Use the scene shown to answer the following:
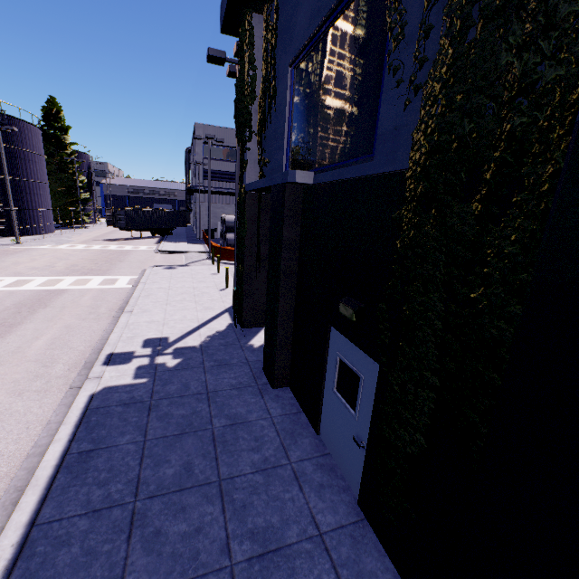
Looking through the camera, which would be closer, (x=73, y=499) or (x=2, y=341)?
(x=73, y=499)

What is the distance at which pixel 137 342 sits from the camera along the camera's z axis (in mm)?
9344

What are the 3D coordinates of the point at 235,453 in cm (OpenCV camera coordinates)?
(-100, 304, 535)

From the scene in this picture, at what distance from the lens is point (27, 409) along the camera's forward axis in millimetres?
6480

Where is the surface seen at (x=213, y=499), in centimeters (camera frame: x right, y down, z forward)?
(-118, 326, 448)

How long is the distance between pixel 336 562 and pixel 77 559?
10.8 feet

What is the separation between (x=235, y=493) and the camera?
181 inches

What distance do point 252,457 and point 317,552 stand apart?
5.97 ft

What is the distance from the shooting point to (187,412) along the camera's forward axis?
6.32 meters

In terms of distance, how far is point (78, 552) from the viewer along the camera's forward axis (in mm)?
3701

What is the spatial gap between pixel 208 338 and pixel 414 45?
29.7ft

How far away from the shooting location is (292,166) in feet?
23.5

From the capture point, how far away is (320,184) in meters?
5.47

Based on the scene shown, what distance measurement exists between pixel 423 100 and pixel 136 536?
6.47m

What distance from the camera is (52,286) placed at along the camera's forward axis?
15.5 metres

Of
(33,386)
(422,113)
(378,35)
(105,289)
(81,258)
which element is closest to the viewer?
(422,113)

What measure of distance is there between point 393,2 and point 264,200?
693 centimetres

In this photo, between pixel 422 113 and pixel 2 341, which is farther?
pixel 2 341

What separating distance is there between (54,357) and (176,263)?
51.5 feet

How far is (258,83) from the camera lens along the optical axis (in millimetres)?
8992

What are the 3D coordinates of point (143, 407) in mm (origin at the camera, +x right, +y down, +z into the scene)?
(-3227, 2608, 6395)

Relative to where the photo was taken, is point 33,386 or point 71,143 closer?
point 33,386

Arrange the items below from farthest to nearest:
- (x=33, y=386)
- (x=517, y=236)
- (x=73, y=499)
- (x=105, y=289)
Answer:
(x=105, y=289)
(x=33, y=386)
(x=73, y=499)
(x=517, y=236)
